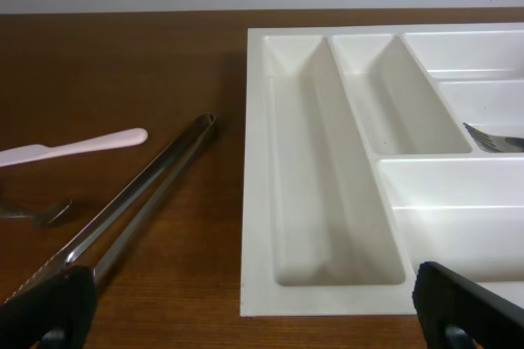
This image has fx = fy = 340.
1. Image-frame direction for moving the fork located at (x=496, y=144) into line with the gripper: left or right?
Left
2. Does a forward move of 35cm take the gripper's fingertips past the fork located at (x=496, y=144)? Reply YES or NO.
YES
